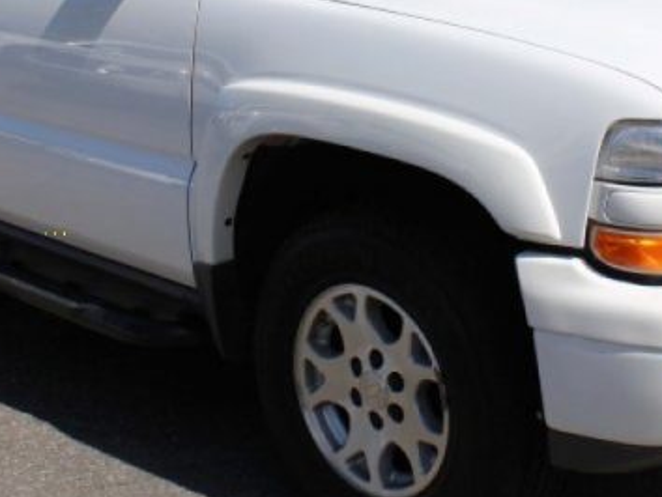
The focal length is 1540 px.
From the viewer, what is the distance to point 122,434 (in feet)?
14.9

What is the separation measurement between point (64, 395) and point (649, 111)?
8.21 ft

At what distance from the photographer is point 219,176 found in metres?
3.74

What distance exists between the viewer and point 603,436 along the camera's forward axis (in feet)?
10.2

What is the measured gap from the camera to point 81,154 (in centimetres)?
419

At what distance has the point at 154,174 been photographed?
3974 millimetres

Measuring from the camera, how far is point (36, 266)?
457 centimetres

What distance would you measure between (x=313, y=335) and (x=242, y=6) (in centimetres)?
81

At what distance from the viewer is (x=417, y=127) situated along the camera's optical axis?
3.23 metres

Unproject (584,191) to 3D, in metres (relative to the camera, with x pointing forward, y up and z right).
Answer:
(3.02, 0.11, 0.50)

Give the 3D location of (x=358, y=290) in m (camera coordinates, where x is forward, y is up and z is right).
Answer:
(3.53, -0.10, 0.06)

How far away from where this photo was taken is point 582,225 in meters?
3.04

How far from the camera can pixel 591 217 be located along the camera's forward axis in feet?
9.93

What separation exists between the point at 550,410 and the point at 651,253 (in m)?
0.40

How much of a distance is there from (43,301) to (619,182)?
6.56 feet

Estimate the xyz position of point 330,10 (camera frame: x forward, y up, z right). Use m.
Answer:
(3.51, 0.55, 0.00)
